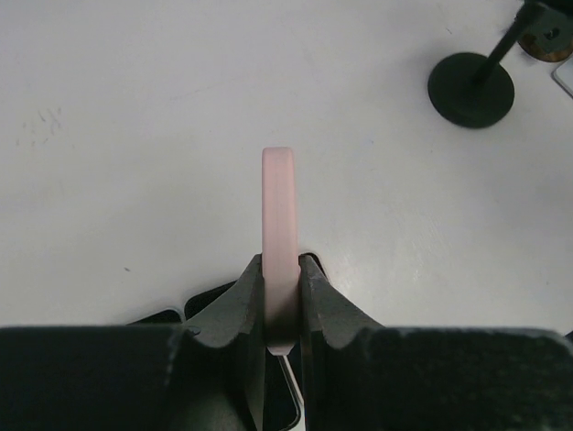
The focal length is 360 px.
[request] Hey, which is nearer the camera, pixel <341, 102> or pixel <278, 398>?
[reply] pixel <278, 398>
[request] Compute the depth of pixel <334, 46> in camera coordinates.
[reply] 0.482 m
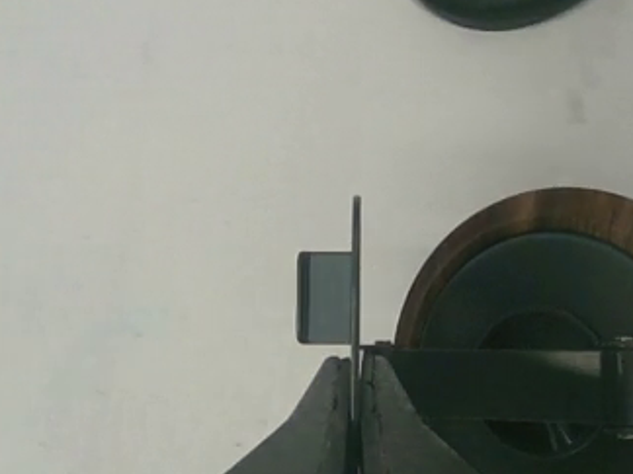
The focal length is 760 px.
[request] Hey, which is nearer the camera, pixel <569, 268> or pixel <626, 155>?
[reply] pixel <569, 268>
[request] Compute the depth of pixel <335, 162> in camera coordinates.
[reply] 0.333 m
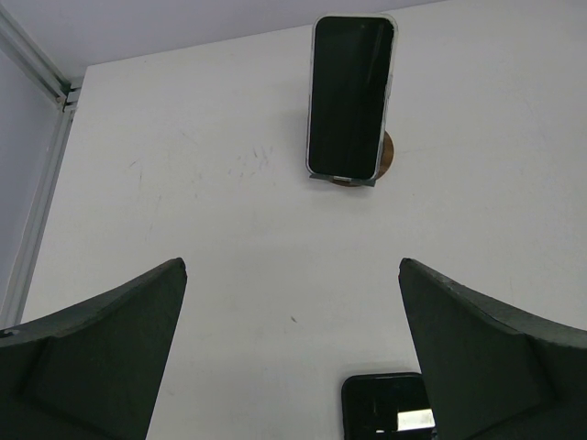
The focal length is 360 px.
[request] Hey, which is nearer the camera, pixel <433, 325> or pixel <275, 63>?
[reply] pixel <433, 325>
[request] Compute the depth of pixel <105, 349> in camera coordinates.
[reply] 0.087 m
